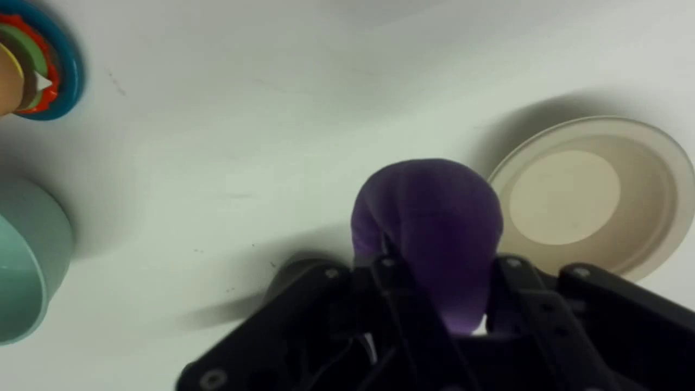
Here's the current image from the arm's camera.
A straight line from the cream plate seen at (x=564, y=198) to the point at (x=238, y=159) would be 28.4 cm long.
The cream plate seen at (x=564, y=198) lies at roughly 33.9 cm from the camera.
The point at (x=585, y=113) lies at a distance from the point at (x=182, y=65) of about 32.3 cm.
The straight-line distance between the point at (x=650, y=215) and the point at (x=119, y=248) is 48.1 cm.
